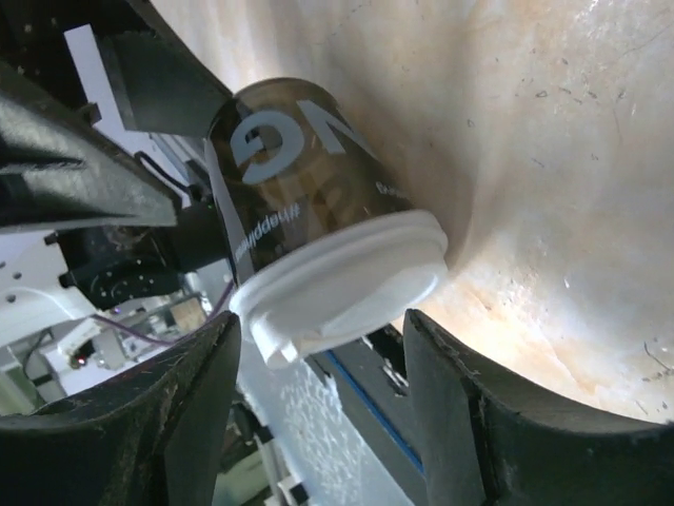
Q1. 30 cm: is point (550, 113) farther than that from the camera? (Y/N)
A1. N

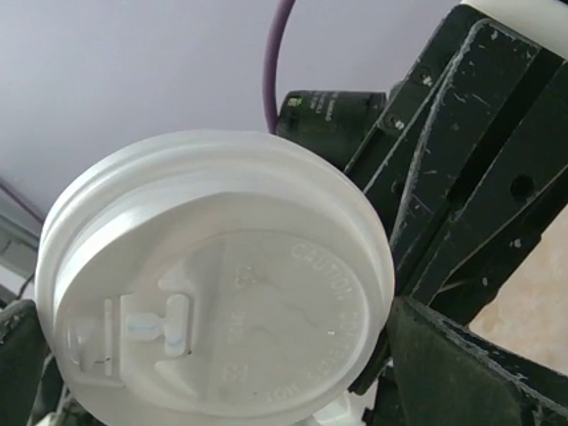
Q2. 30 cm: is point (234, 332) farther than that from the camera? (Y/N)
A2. N

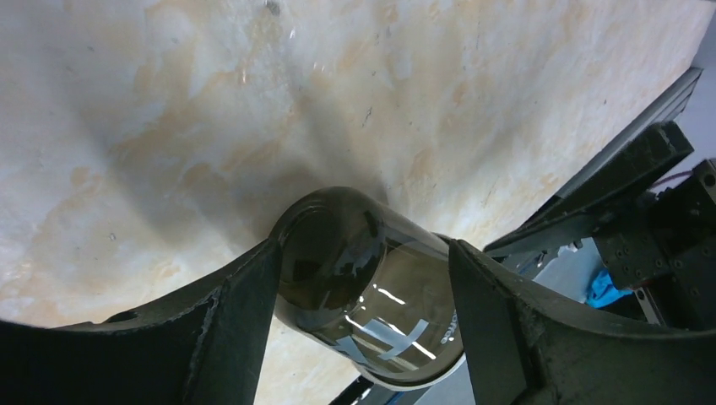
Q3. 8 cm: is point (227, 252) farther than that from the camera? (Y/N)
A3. Y

